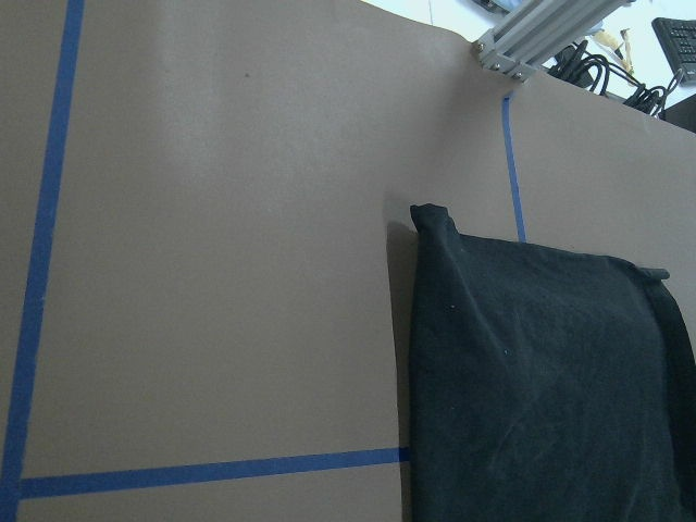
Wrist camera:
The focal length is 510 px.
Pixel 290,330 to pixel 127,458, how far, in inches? 4.9 in
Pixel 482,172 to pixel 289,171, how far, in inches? 8.1 in
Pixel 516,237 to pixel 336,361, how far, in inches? 9.3 in
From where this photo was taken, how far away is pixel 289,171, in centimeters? 38.7 cm
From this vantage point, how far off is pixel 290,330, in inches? 13.9 in
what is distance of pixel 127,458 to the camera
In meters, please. 0.285 m
